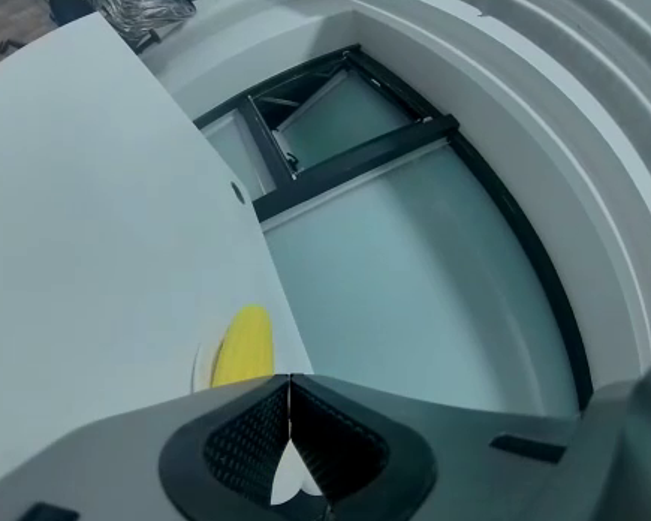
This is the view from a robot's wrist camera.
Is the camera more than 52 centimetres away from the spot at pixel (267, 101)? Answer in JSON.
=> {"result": true}
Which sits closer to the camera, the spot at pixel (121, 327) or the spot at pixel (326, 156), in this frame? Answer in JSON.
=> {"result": "spot at pixel (121, 327)"}
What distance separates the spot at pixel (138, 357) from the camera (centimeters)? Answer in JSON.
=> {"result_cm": 11.1}
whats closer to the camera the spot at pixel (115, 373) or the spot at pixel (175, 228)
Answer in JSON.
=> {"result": "spot at pixel (115, 373)"}
